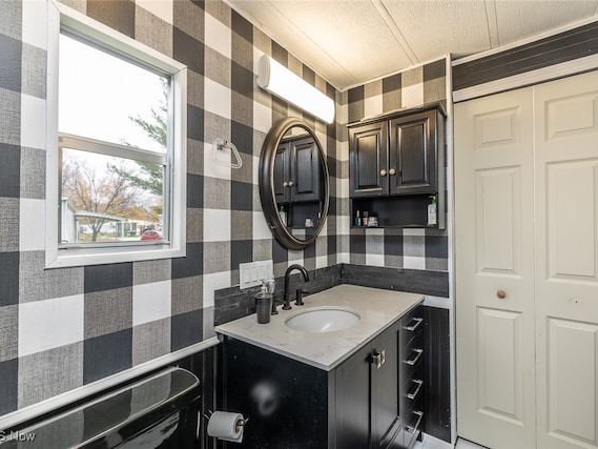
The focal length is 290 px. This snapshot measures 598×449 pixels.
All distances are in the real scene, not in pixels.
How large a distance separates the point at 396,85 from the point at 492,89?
0.62 meters

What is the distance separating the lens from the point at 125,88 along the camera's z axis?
3.87 feet

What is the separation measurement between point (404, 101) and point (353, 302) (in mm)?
1450

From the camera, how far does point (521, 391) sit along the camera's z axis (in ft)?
5.44

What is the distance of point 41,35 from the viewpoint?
3.05ft

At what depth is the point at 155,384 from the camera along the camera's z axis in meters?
1.10

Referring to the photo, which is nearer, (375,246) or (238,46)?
(238,46)

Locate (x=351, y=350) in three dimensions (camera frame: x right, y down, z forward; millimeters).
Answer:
(208, 492, 1117)

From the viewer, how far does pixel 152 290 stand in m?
1.18

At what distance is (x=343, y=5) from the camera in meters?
1.44

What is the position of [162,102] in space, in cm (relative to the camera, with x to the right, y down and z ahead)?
(-59, -53, 129)

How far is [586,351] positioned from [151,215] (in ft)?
7.49

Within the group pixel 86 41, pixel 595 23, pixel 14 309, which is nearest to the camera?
pixel 14 309

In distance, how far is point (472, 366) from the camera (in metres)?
1.81

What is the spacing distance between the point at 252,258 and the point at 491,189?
153 centimetres

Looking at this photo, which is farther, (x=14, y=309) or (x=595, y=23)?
(x=595, y=23)

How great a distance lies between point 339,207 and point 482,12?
1437mm

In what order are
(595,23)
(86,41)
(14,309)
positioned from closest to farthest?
1. (14,309)
2. (86,41)
3. (595,23)

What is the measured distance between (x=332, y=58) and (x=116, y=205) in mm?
1581

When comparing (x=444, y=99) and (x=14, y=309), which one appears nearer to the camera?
(x=14, y=309)

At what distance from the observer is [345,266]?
232 centimetres

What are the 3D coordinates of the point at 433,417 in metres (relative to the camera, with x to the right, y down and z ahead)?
(0.90, 1.28, 1.87)

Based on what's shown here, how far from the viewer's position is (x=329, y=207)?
7.25 ft
